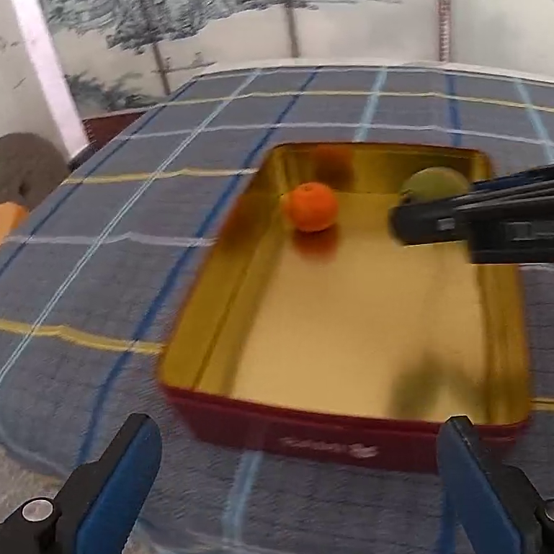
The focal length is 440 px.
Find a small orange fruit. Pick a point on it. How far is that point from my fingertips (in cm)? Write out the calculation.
Where the fingertips would meet: pixel (296, 416), depth ≈ 13.1 cm
Small orange fruit: pixel (313, 204), depth ≈ 31.6 cm
Ahead = object depth - fingertip depth = 31.6 - 13.1 = 18.5 cm
Right of the fingertips ≈ 1.2 cm
Down from the fingertips ≈ -10.4 cm
Straight-line distance = √(ahead² + right² + down²) = √(18.5² + 1.2² + (-10.4)²) = 21.3 cm
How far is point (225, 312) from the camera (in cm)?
28.1
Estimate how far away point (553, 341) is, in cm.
23.8
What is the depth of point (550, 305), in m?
0.257
